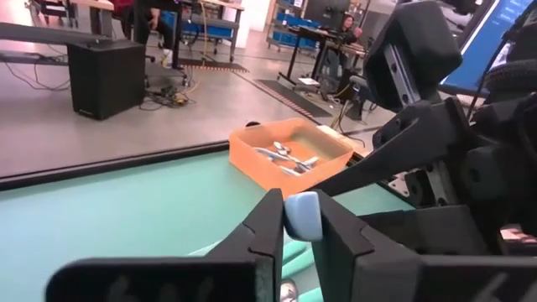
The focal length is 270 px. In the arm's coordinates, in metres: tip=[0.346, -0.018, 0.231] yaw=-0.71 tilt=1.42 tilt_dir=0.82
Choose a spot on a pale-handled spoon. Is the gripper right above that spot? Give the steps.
Pale-handled spoon: pixel (303, 215)
Where the gripper would land: below the image
Offset right in the image ≈ -0.003 m
Offset up in the image ≈ -0.021 m (as if seen from straight overhead; perspective puts the point's pixel above the landing spot)
Image right, in the arm's axes = (cos(yaw), sin(yaw)) = (cos(-0.71), sin(-0.71)) = (0.758, -0.652)
Image up, in the arm's axes = (-sin(yaw), cos(yaw)) = (0.652, 0.758)
Move = offset right × image right + offset up × image up = -0.003 × (0.758, -0.652) + (-0.021) × (0.652, 0.758) = (-0.016, -0.014) m
Goal = tip + move = (0.346, -0.018) + (-0.016, -0.014) = (0.330, -0.032) m
Distance to move = √((-0.016)² + (-0.014)²) = 0.021 m
Lined up (within 0.02 m)? 0.021 ≥ 0.02, so no
